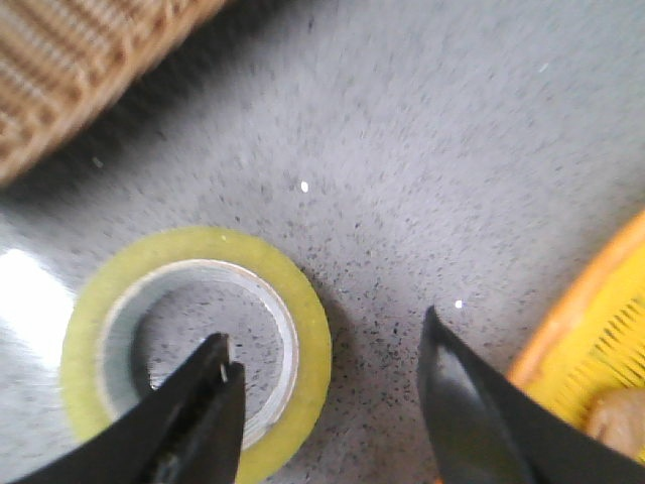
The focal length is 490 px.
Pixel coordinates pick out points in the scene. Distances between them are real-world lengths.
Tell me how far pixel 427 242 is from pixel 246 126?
12.1 cm

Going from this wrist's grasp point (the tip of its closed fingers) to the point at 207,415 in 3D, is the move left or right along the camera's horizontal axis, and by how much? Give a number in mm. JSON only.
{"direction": "left", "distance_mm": 23}

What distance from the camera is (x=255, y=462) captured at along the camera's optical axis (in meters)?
0.201

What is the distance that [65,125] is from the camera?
19.8 centimetres

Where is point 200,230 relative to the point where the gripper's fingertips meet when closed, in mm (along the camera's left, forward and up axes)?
(55, 98, 32)

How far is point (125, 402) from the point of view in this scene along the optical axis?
0.679ft

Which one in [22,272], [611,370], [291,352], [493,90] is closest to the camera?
[291,352]

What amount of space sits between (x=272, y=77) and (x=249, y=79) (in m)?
0.013

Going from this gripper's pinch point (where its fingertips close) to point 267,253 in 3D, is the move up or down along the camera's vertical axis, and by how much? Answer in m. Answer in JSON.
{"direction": "up", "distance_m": 0.022}

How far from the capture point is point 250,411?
248 mm

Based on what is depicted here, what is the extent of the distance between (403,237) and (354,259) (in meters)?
0.032

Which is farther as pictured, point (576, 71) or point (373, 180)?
point (576, 71)

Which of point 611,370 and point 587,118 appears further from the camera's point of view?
point 587,118

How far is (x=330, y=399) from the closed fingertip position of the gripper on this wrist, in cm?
14.9

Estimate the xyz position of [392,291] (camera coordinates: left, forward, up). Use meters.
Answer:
(-0.040, 0.272, -0.034)

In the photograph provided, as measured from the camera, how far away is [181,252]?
8.32 inches

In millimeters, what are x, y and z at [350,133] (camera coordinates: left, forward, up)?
(-18, 287, 56)

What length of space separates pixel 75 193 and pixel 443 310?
204mm

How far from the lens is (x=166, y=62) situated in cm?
27.7

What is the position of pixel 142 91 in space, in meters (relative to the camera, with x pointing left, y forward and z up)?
(0.096, 0.271, 0.075)

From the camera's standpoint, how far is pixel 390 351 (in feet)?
0.870

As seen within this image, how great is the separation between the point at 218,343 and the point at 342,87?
0.719 feet

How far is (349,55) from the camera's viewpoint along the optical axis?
0.974ft

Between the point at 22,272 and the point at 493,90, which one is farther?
the point at 493,90

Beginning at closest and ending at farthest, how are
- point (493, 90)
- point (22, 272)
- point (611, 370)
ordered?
point (22, 272) → point (611, 370) → point (493, 90)

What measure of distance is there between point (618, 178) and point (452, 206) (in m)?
0.112

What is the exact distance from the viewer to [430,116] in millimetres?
298
